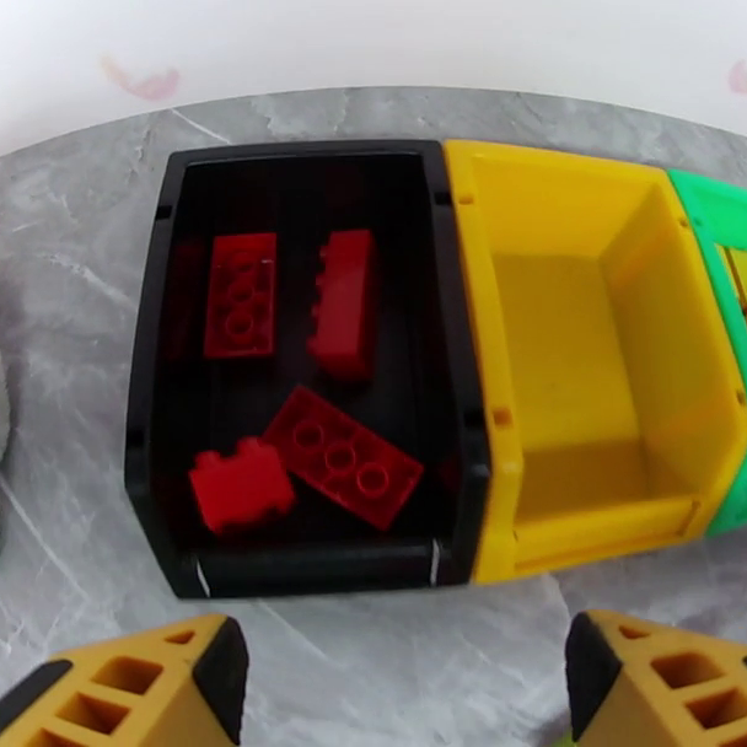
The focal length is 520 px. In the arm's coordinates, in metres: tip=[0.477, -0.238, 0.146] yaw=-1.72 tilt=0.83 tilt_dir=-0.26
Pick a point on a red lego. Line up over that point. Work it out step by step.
Red lego: at (337, 455)
Going straight down, the gripper lands at: (372, 596)
Offset right in the picture ≈ -0.017 m
Offset up in the picture ≈ 0.060 m
Picture right, in the arm's axes = (cos(yaw), sin(yaw)) = (cos(-1.72), sin(-1.72)) = (-0.149, -0.989)
Picture up, in the arm's axes = (-sin(yaw), cos(yaw)) = (0.989, -0.149)
Move = offset right · picture right + offset up · picture up = -0.017 · (-0.149, -0.989) + 0.060 · (0.989, -0.149) = (0.062, 0.008) m
Goal = tip + move = (0.477, -0.238) + (0.062, 0.008) = (0.539, -0.230) m
Length of the move = √(0.062² + 0.008²) = 0.063 m
Already lined up (within 0.02 m)? 0.063 ≥ 0.02, so no
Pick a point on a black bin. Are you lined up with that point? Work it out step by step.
Black bin: at (193, 403)
Going straight down, the gripper lands at: (372, 596)
Offset right in the picture ≈ -0.079 m
Offset up in the picture ≈ 0.077 m
Picture right, in the arm's axes = (cos(yaw), sin(yaw)) = (cos(-1.72), sin(-1.72)) = (-0.149, -0.989)
Picture up, in the arm's axes = (-sin(yaw), cos(yaw)) = (0.989, -0.149)
Move = offset right · picture right + offset up · picture up = -0.079 · (-0.149, -0.989) + 0.077 · (0.989, -0.149) = (0.088, 0.067) m
Goal = tip + move = (0.477, -0.238) + (0.088, 0.067) = (0.565, -0.171) m
Length of the move = √(0.088² + 0.067²) = 0.111 m
Lined up (within 0.02 m)? 0.111 ≥ 0.02, so no
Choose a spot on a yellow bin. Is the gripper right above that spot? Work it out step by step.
Yellow bin: at (619, 418)
Going straight down, the gripper lands at: (372, 596)
Offset right in the picture ≈ 0.128 m
Offset up in the picture ≈ 0.087 m
Picture right, in the arm's axes = (cos(yaw), sin(yaw)) = (cos(-1.72), sin(-1.72)) = (-0.149, -0.989)
Picture up, in the arm's axes = (-sin(yaw), cos(yaw)) = (0.989, -0.149)
Move = offset right · picture right + offset up · picture up = 0.128 · (-0.149, -0.989) + 0.087 · (0.989, -0.149) = (0.067, -0.140) m
Goal = tip + move = (0.477, -0.238) + (0.067, -0.140) = (0.544, -0.378) m
Length of the move = √(0.067² + (-0.140)²) = 0.155 m
Lined up (within 0.02 m)? 0.155 ≥ 0.02, so no
